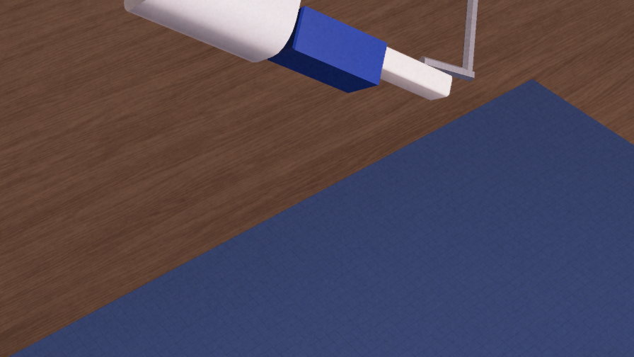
Please report the distance between the lens and pixel (x=119, y=40). I need it in meters. Digits only.
2.53

how far is it pixel (x=611, y=98) to pixel (x=318, y=147)
I need it in meters. Digits only.
0.76

I want to know how far pixel (x=187, y=33) is from the camera. I need it in meters. Digits only.
0.42

